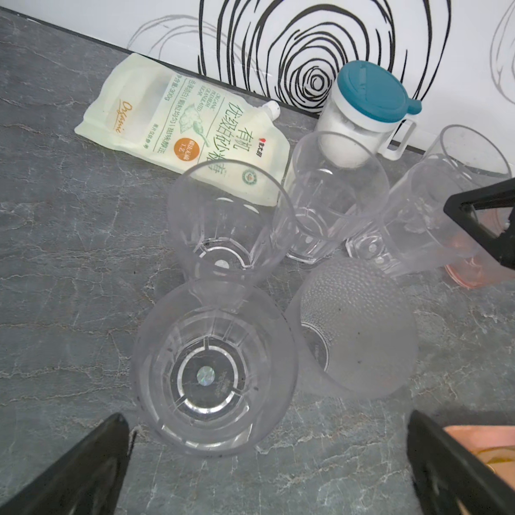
TCP correction for the teal lid at (373, 92) - 11.6 centimeters to the right, then 10.2 centimeters up.
TCP correction for the cream spouted pouch at (159, 115) - 11.3 centimeters to the left, then 8.1 centimeters up.
the cream spouted pouch at (159, 115) depth from viewpoint - 30.6 centimeters.
fingertip plane to the teal lid at (373, 92) - 28.9 centimeters.
